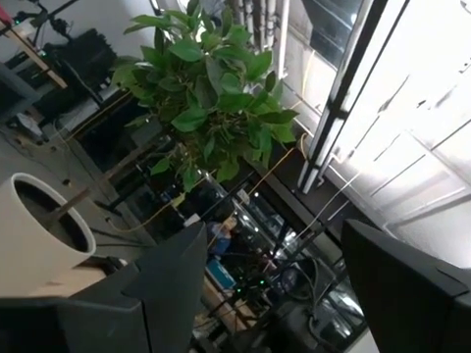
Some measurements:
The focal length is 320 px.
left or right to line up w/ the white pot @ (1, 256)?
Left, no doubt.

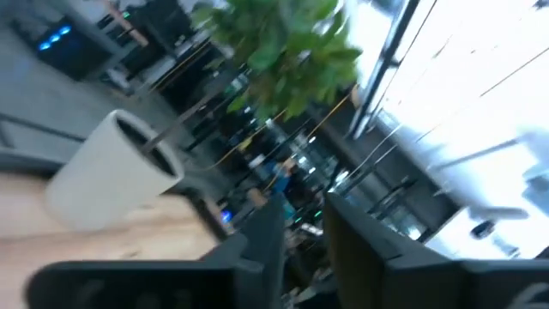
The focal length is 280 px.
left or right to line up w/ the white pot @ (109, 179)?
Left, no doubt.

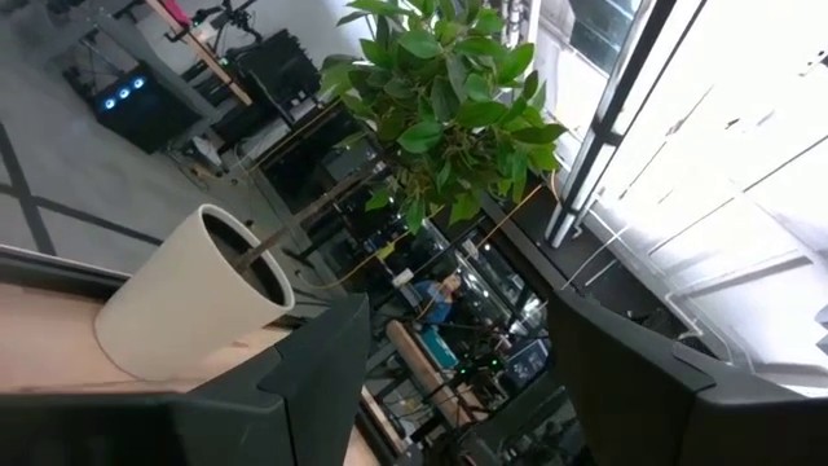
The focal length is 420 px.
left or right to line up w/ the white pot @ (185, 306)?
Left, no doubt.

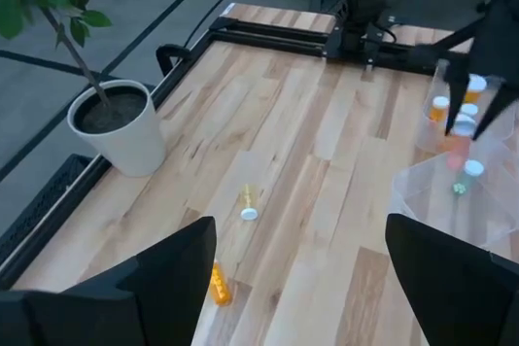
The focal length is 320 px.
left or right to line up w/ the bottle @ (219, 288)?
Left, no doubt.

